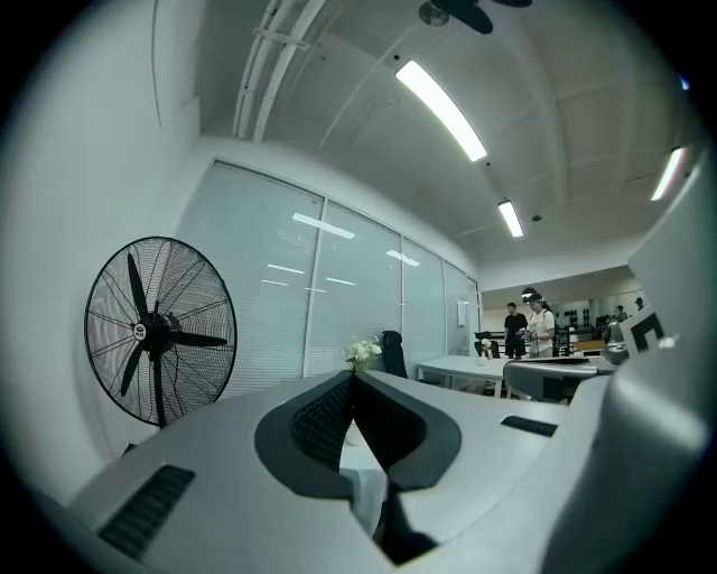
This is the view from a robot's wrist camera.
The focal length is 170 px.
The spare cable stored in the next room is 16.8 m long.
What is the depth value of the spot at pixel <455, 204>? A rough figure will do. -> From where the picture was taken, the spot at pixel <455, 204> is about 2.9 meters away.
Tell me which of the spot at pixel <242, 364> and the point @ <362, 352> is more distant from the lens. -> From the camera's viewpoint, the farther of the spot at pixel <242, 364> and the point @ <362, 352> is the spot at pixel <242, 364>.
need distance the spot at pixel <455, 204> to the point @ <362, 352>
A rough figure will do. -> The Euclidean distance from the spot at pixel <455, 204> to the point @ <362, 352> measures 3.5 meters.
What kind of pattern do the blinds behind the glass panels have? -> Thin horizontal lines
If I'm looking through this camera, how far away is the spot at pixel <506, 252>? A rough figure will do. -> The photo places the spot at pixel <506, 252> at a depth of 3.5 meters.
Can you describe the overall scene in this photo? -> This is a fisheye view of a bright indoor workspace with white walls, long ceiling lights and a row of glass panels. A large black fan is on the left, and a dark gripper points toward a pale desk with white flowers beyond it. Two people stand near tables in the background on the right.
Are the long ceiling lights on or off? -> They are on
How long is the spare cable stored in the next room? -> 16.8 m
